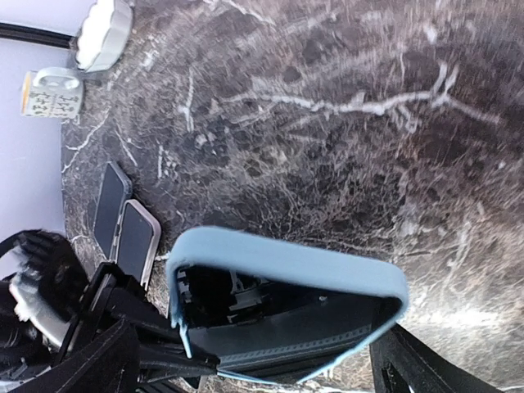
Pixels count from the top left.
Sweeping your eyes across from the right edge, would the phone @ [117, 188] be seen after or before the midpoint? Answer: After
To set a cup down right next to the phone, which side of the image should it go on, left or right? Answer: Left
